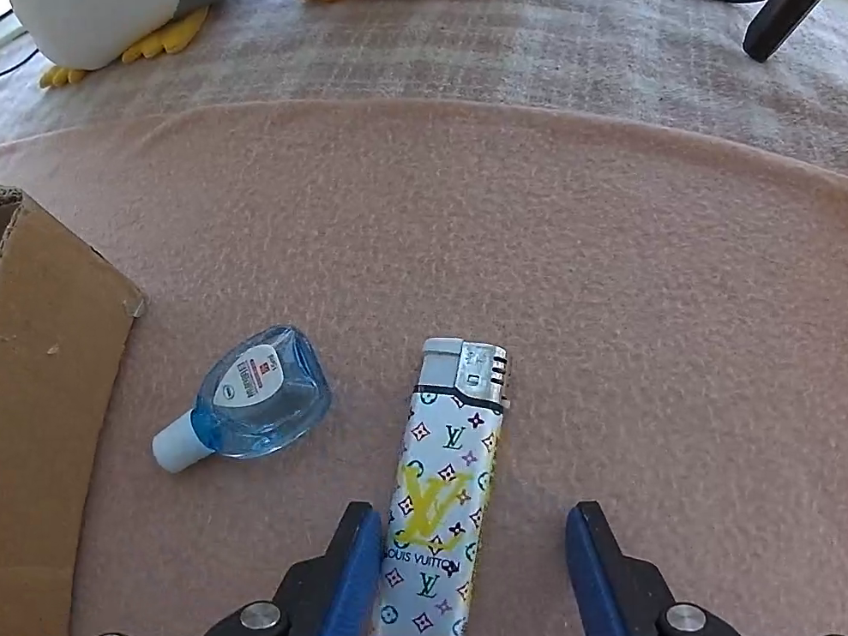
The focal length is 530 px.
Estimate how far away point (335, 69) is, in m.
0.188
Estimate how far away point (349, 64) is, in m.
0.188
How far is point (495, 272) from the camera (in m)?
0.147
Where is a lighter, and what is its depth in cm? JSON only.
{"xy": [437, 513], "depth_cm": 11.8}
